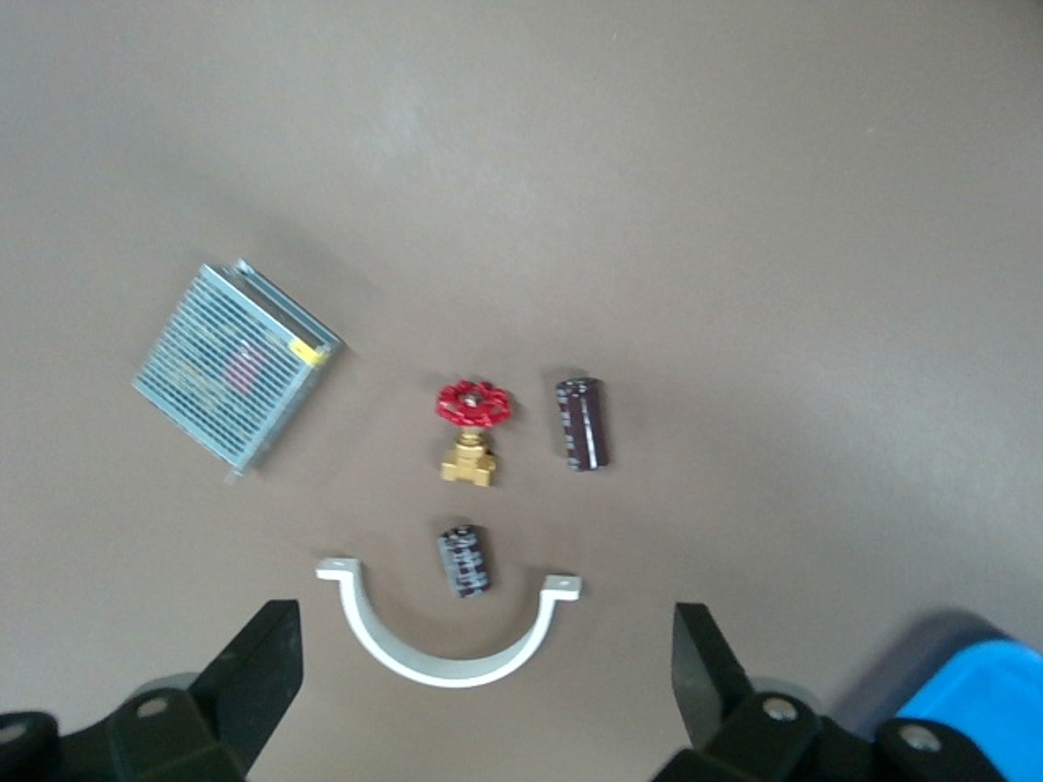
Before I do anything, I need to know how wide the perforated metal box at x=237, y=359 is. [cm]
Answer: 10.7 cm
